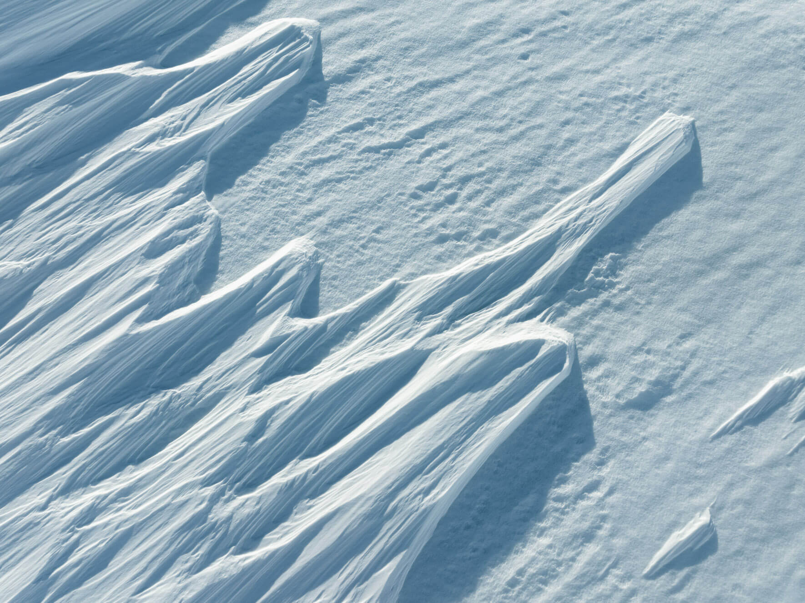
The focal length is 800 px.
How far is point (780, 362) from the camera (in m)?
3.218
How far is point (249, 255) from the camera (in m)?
3.423
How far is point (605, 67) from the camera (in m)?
3.807
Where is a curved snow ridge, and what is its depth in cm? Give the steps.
Pixel: (682, 542)
Edge pixels: (643, 575), (711, 518)
Size in pixels = √((711 − 643)² + (575 − 518)²) = 89 px
Actual size ≈ 33.0 cm
Distance from the camera = focal length × actual size ÷ size in pixels = 800 × 33.0 ÷ 89 = 296.6 cm
